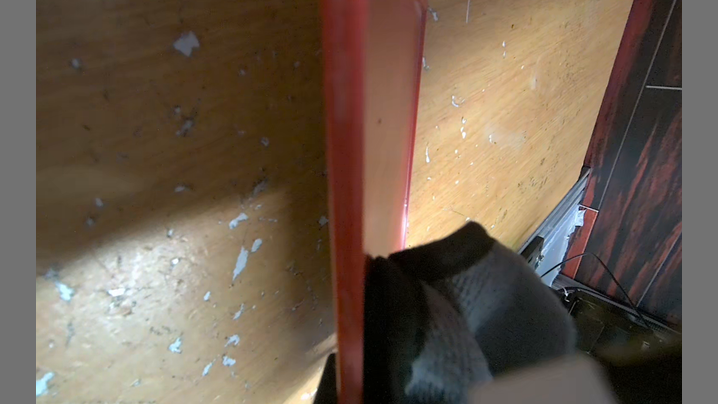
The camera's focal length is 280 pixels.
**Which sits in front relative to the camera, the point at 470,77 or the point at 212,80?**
the point at 212,80

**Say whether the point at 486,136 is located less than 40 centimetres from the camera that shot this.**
yes

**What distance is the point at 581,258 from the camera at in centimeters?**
66 centimetres

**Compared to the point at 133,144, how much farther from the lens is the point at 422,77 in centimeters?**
8 centimetres

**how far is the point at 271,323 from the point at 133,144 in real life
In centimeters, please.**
10 centimetres

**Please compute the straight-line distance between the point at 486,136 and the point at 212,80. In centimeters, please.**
22 centimetres

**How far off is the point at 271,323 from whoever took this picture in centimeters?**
15 centimetres

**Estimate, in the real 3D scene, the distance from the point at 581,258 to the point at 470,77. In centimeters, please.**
65 centimetres

